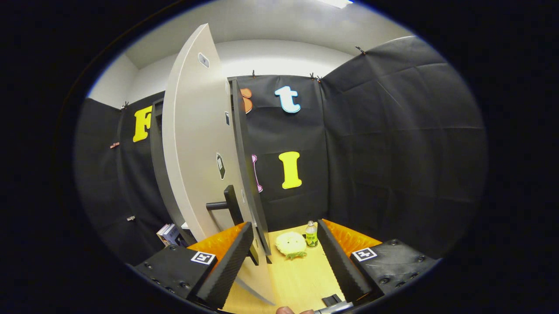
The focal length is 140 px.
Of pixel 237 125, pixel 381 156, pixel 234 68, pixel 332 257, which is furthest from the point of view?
pixel 234 68

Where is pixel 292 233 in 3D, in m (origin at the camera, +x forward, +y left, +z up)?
(0.685, -0.053, -0.436)

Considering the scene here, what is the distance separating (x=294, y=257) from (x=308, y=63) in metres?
1.751

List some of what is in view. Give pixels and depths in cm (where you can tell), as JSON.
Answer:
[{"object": "green label", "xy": [311, 237], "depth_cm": 61.8}, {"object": "round yellow plush slipper", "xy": [291, 244], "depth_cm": 60.0}, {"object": "light wooden desk", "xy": [301, 279]}, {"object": "tall pale beige cabinet door", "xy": [196, 148]}]

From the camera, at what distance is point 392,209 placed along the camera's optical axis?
613 millimetres

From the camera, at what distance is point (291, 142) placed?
3.376 feet

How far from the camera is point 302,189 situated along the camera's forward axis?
1077mm

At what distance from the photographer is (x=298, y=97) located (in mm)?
1028

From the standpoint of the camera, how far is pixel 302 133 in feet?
3.430

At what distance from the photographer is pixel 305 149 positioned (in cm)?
106.0

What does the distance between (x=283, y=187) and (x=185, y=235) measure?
753 mm

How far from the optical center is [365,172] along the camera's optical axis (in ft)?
2.656

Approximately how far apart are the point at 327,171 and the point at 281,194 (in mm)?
424

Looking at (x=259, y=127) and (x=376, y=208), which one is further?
(x=259, y=127)

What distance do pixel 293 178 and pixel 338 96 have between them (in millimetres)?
786

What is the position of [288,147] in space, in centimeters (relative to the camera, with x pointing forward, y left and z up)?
(102.4, -3.6, 12.9)

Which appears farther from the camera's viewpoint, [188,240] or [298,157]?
[298,157]

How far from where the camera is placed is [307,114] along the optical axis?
1.048m
